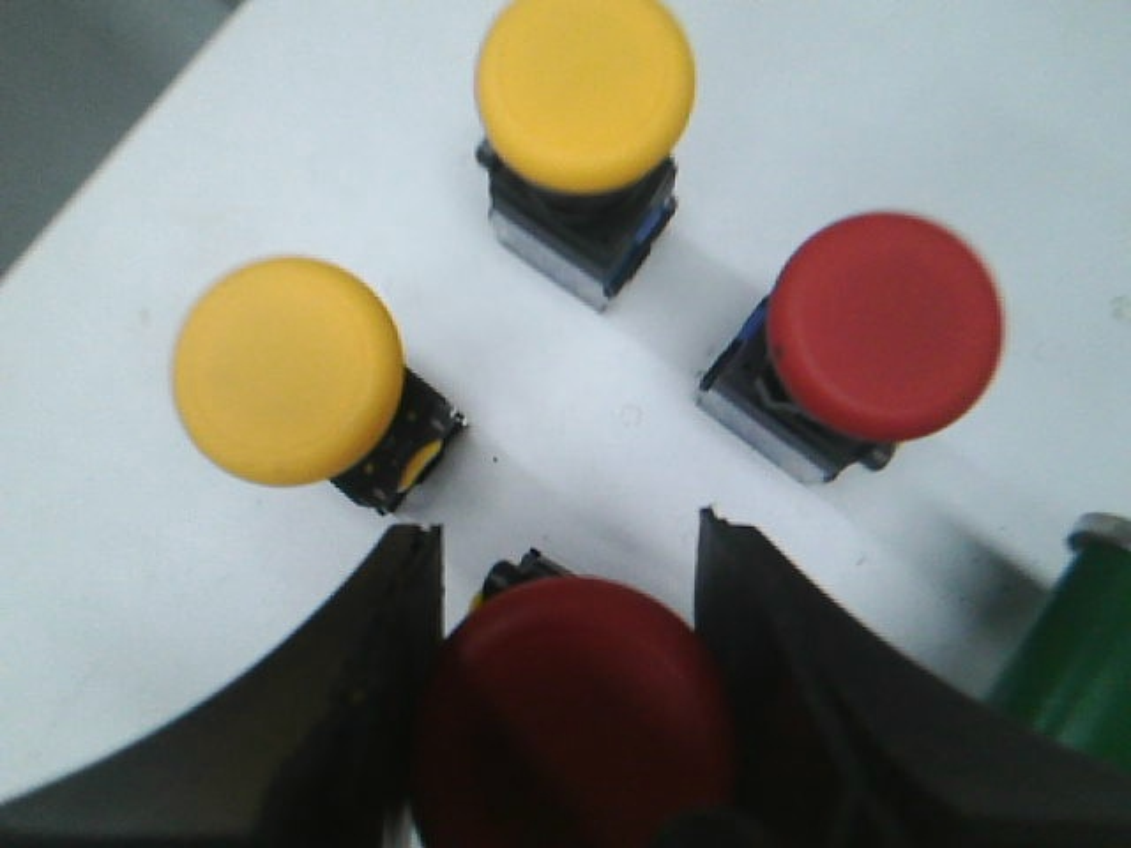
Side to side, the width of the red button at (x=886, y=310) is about 1.5 in.
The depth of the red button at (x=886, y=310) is 5.7 in.
